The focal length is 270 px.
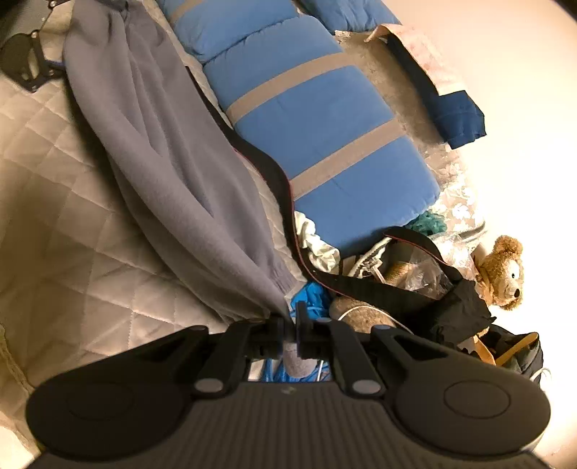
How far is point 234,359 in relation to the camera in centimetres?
6.7

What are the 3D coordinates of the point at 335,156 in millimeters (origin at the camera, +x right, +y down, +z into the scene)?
(101, -174, 523)

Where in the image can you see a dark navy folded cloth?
[456,115]

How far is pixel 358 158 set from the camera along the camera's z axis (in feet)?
1.709

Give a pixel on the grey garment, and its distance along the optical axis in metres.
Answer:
(173, 152), 0.314 metres

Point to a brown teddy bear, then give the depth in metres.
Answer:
(503,272), 0.588 metres

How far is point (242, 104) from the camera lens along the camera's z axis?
530mm

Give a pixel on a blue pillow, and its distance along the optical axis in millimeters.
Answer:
(309, 119), 517 millimeters

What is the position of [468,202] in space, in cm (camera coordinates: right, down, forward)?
(48.4, -10.4, 59.2)

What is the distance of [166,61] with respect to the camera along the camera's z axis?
1.301 ft

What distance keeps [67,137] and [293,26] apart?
572 mm

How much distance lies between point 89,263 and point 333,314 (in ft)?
1.219

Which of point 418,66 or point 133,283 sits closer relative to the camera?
point 133,283

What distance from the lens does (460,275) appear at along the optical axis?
18.29 inches

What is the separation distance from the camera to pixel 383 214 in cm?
53.3

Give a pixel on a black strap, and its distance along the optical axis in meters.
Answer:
[273, 177], 0.512 meters

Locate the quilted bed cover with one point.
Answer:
(54, 188)

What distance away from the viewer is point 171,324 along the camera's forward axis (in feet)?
0.762

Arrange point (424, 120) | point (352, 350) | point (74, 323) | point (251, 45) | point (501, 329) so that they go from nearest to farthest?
point (352, 350)
point (74, 323)
point (251, 45)
point (424, 120)
point (501, 329)

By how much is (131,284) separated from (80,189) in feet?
0.345

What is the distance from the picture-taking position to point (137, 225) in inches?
9.60

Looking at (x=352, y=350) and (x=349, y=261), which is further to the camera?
(x=349, y=261)

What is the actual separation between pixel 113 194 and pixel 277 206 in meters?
0.325
